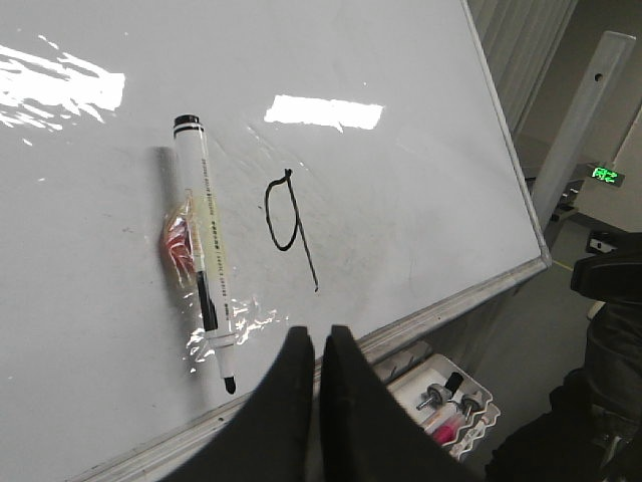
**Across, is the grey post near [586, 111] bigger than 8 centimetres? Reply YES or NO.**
NO

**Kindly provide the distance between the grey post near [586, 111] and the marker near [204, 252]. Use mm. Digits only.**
603

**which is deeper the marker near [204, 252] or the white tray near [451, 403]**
white tray

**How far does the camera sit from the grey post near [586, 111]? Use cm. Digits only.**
65.8

